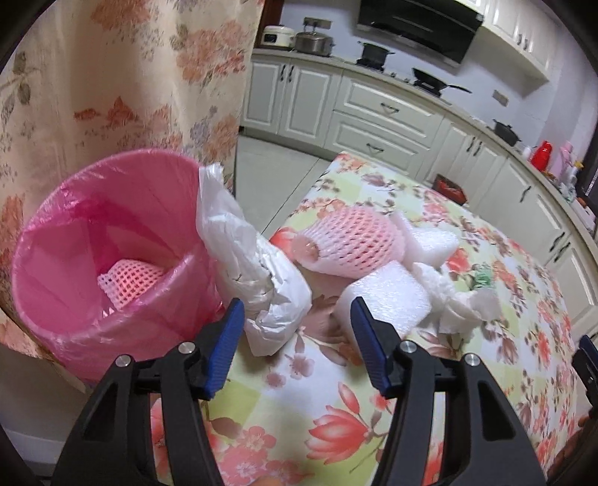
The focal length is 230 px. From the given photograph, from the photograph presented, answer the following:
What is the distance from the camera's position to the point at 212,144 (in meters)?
0.453

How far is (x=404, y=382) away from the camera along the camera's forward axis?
0.061m

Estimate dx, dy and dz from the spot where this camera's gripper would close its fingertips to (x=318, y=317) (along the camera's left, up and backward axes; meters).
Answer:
(-0.020, -0.031, -0.078)

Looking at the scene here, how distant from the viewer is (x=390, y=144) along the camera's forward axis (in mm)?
1428

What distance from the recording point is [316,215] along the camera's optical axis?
0.992ft

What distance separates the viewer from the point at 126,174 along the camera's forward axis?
224 millimetres

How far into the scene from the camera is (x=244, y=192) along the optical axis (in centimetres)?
130.2

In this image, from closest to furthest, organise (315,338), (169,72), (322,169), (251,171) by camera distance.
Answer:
(315,338) → (169,72) → (251,171) → (322,169)

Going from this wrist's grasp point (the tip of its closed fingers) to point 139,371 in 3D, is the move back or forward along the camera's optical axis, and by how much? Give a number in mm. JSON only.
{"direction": "back", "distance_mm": 68}

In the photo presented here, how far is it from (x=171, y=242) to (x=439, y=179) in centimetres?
163.1

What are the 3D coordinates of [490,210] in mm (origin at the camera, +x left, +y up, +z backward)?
(-1408, 264, -1230)

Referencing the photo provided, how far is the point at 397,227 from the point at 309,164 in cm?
149.8

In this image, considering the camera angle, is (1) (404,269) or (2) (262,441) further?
(1) (404,269)

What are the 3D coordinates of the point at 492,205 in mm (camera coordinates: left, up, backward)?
(-1426, 303, -1222)

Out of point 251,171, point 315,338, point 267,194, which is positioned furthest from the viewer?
point 251,171

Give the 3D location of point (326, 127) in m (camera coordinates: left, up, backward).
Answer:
(-0.209, 0.867, -1.520)

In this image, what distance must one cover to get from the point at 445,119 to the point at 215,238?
5.497ft

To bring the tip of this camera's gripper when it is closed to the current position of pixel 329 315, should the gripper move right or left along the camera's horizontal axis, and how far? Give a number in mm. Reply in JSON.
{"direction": "right", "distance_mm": 31}

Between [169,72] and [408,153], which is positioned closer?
[169,72]

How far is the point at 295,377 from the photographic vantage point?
168mm

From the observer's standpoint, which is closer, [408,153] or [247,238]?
[247,238]

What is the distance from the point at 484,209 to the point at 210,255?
6.286 ft

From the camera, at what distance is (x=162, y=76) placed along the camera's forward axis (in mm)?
216

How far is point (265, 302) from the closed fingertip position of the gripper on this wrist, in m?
0.032

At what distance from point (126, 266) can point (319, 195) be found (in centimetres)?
30.9

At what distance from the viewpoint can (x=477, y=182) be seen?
4.258 feet

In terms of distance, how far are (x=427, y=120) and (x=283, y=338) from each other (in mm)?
1645
